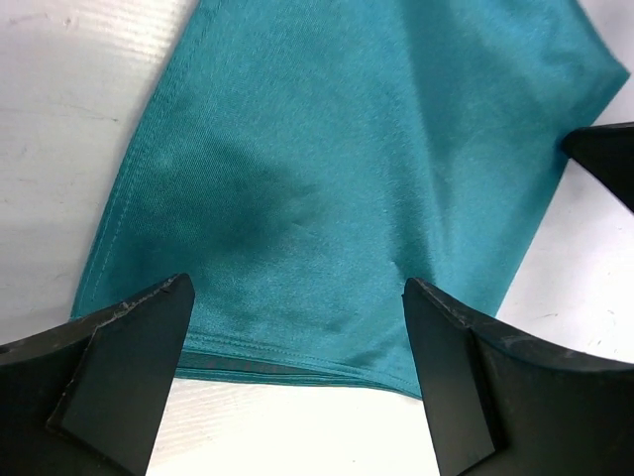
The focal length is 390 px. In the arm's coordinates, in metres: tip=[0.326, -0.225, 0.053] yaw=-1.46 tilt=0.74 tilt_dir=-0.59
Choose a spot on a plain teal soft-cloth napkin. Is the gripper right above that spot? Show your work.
Plain teal soft-cloth napkin: pixel (329, 151)
Spot straight below the gripper: (261, 256)
Offset right in the picture ≈ 0.033 m
Offset up in the picture ≈ 0.046 m
Picture right, in the arm's axes = (cos(yaw), sin(yaw)) = (cos(-1.46), sin(-1.46)) = (0.111, -0.994)
Picture up, in the arm's axes = (-sin(yaw), cos(yaw)) = (0.994, 0.111)
Move = offset right × picture right + offset up × picture up = 0.033 × (0.111, -0.994) + 0.046 × (0.994, 0.111) = (0.049, -0.028) m
Target = tip + move = (0.326, -0.225) + (0.049, -0.028) = (0.375, -0.253) m
Distance to move = √(0.049² + (-0.028)²) = 0.056 m
Lined up (within 0.02 m)? 0.056 ≥ 0.02, so no
